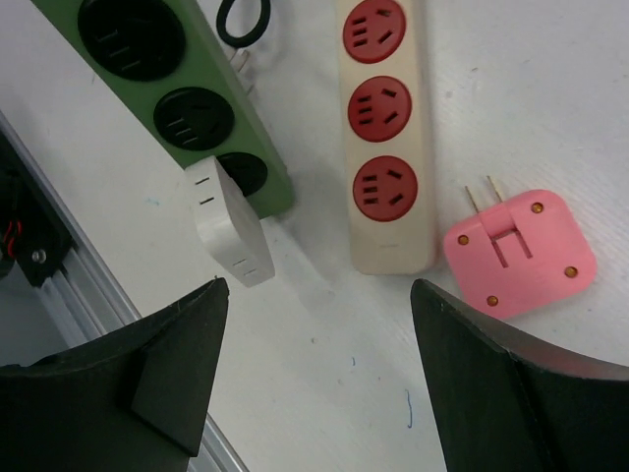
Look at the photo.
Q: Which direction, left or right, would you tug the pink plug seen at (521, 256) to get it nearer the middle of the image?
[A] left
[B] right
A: [A]
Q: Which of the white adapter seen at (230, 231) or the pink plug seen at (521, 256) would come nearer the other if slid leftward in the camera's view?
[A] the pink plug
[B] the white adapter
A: [A]
